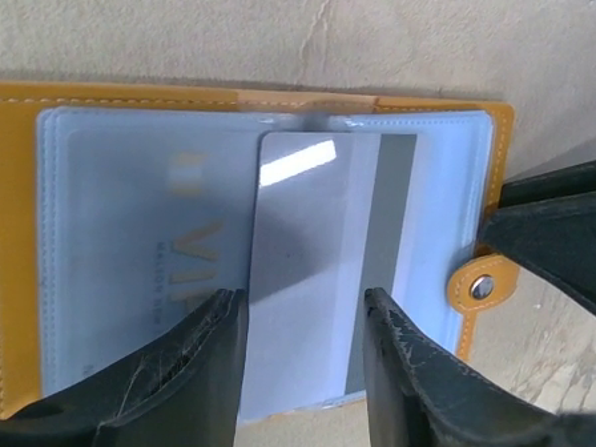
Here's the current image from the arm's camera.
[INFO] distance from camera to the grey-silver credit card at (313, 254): 164 mm.
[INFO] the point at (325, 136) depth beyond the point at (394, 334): 46 mm.
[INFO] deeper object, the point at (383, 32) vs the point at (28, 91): The point at (383, 32).
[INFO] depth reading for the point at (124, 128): 130 mm.
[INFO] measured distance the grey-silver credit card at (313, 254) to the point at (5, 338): 79 mm.
